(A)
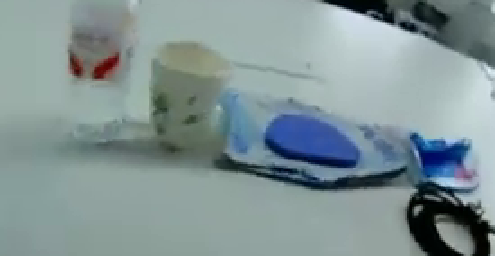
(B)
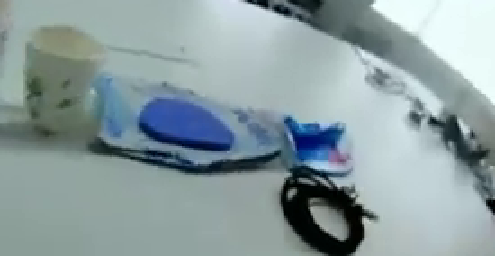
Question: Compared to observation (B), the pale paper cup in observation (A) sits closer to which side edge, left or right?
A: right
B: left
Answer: A

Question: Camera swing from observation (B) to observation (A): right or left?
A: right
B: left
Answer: B

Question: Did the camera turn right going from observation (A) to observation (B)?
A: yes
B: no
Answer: A

